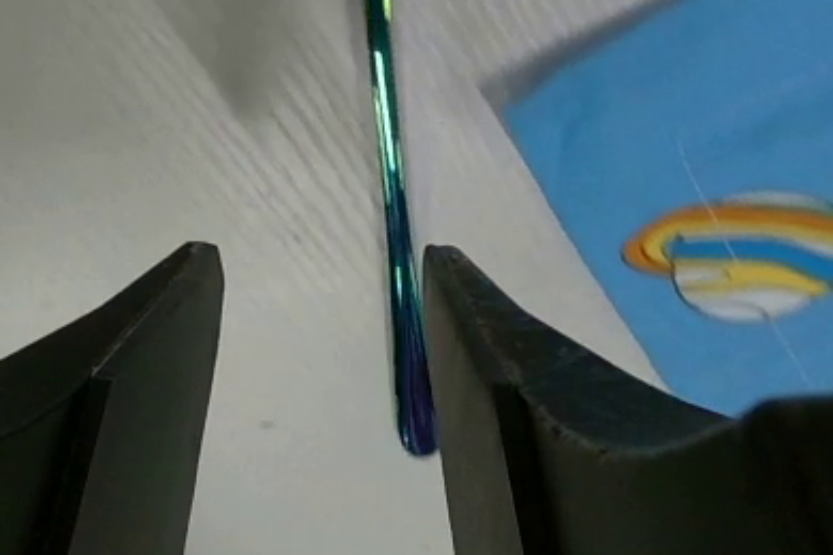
Which side of the gripper jaws is the blue cloth at (780, 167) on in the image, right or left? Answer in JSON. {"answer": "right"}
Along the gripper's pointing axis, does a displacement of 60 mm leave the fingertips short of the plane level with the blue cloth at (780, 167)? Answer in JSON. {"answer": false}
